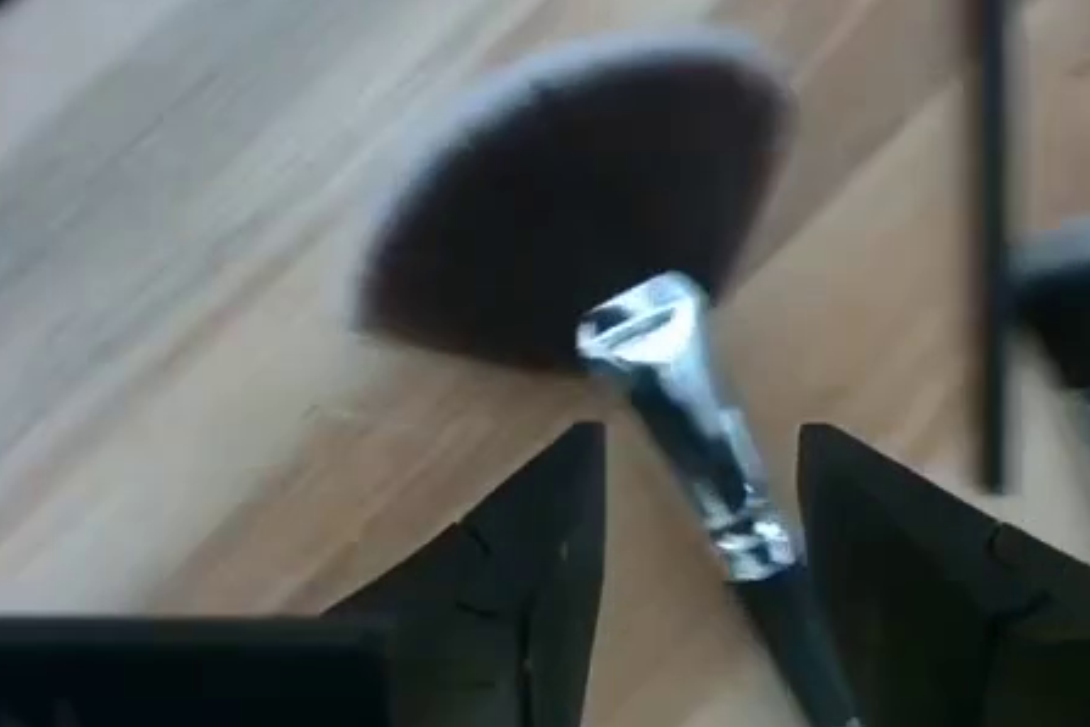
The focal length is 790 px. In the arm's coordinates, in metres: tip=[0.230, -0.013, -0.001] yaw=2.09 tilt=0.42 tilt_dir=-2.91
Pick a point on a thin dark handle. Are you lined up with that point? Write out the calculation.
Thin dark handle: pixel (988, 169)
Where the gripper would land: (696, 454)
Gap right in the picture ≈ 0.052 m
Gap up in the picture ≈ 0.046 m
Picture right, in the arm's axes = (cos(yaw), sin(yaw)) = (cos(2.09), sin(2.09)) = (-0.496, 0.868)
Picture up, in the arm's axes = (-sin(yaw), cos(yaw)) = (-0.868, -0.496)
Move = gap right × picture right + gap up × picture up = 0.052 × (-0.496, 0.868) + 0.046 × (-0.868, -0.496) = (-0.066, 0.022) m
Target = tip + move = (0.230, -0.013) + (-0.066, 0.022) = (0.164, 0.009) m
Length of the move = √((-0.066)² + 0.022²) = 0.070 m
Lined up (within 0.02 m)? 0.070 ≥ 0.02, so no
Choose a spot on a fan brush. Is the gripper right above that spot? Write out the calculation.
Fan brush: pixel (657, 354)
Where the gripper would land: (696, 454)
Gap right in the picture ≈ -0.006 m
Gap up in the picture ≈ 0.015 m
Picture right, in the arm's axes = (cos(yaw), sin(yaw)) = (cos(2.09), sin(2.09)) = (-0.496, 0.868)
Picture up, in the arm's axes = (-sin(yaw), cos(yaw)) = (-0.868, -0.496)
Move = gap right × picture right + gap up × picture up = -0.006 × (-0.496, 0.868) + 0.015 × (-0.868, -0.496) = (-0.010, -0.013) m
Target = tip + move = (0.230, -0.013) + (-0.010, -0.013) = (0.220, -0.026) m
Length of the move = √((-0.010)² + (-0.013)²) = 0.016 m
Lined up (within 0.02 m)? 0.016 < 0.02, so yes
